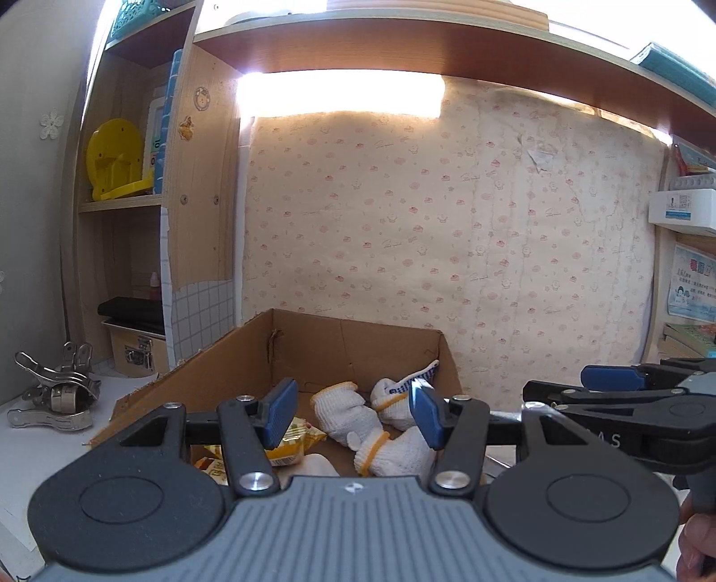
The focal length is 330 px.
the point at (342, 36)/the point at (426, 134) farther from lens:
The point at (426, 134)
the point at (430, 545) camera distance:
4.2 centimetres
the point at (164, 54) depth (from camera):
34.5 centimetres
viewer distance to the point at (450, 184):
36.5 centimetres
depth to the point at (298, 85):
36.8 centimetres
